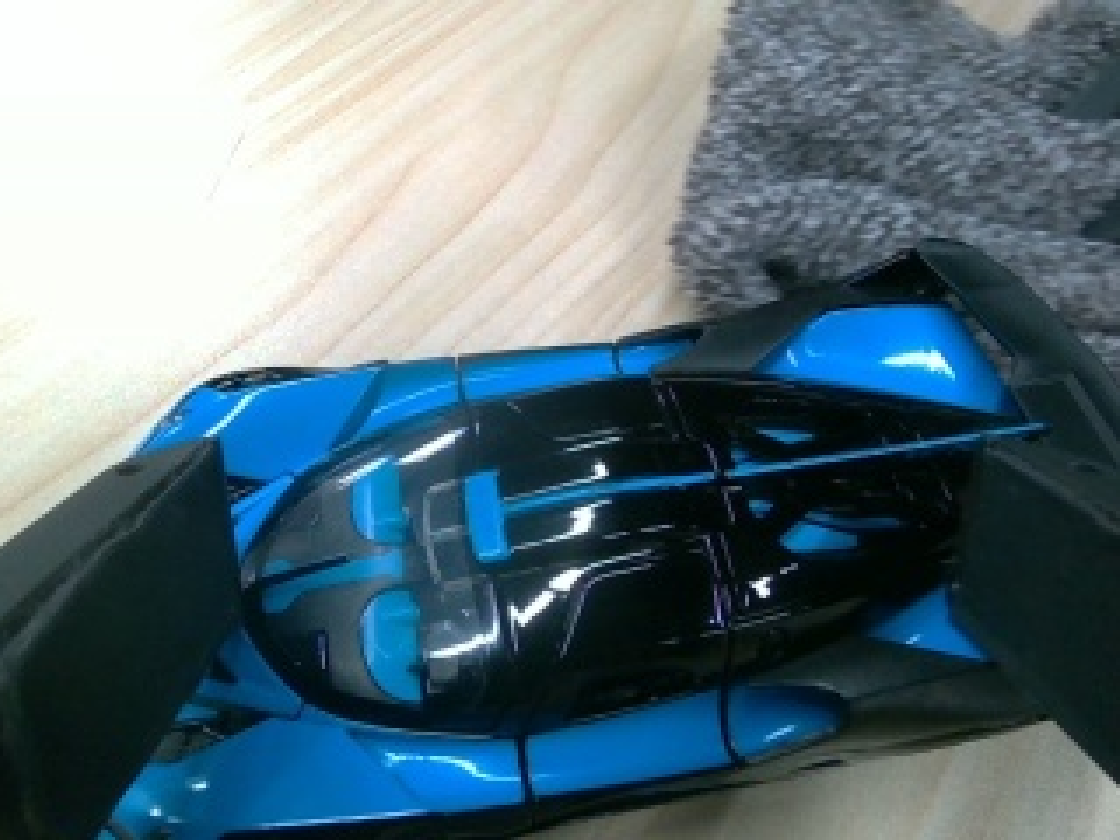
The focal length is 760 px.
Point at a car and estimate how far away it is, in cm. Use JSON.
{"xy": [596, 547], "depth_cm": 8.9}
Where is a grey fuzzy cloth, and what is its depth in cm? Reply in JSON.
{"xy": [887, 141], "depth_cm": 13.2}
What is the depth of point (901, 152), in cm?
13.2
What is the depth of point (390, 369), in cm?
11.3
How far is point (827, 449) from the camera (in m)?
0.099
